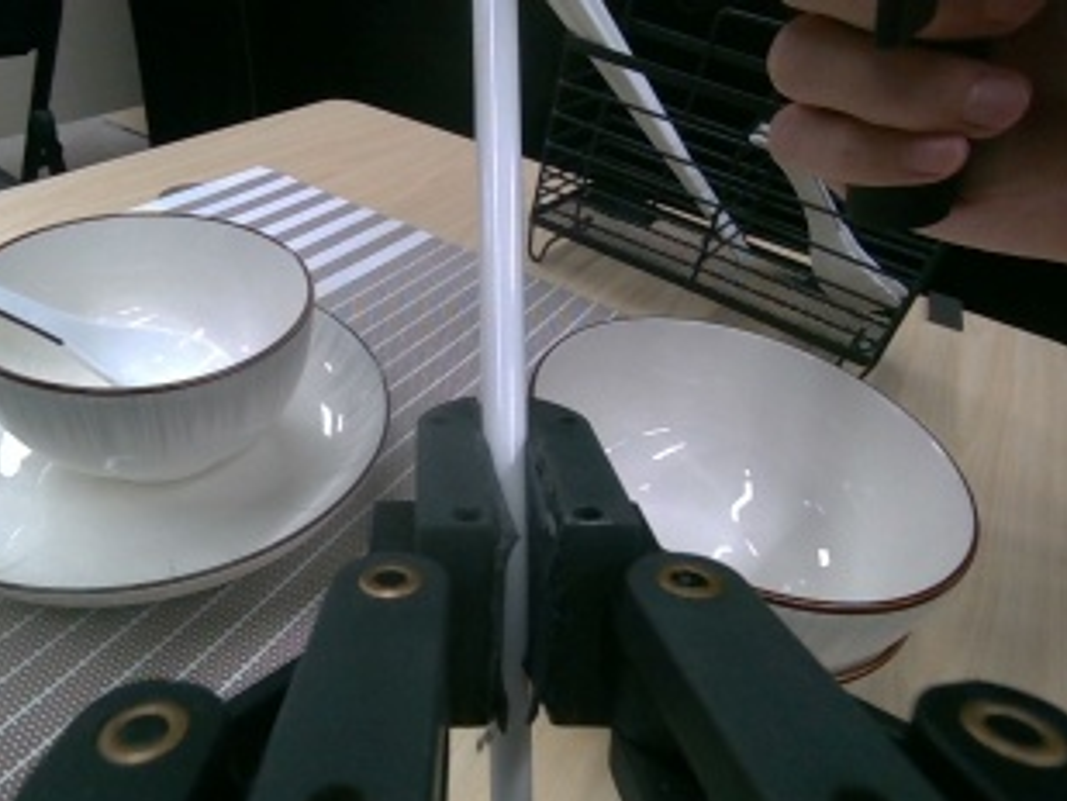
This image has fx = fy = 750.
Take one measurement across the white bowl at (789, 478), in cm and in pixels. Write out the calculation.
Actual span ≈ 11.4 cm
Opposite edges: (586, 331), (940, 595)
Apparent span = √((940 − 586)² + (595 − 331)²) = 442 px
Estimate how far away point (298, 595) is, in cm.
25.1
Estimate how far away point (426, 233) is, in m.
0.48
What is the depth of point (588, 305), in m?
0.43
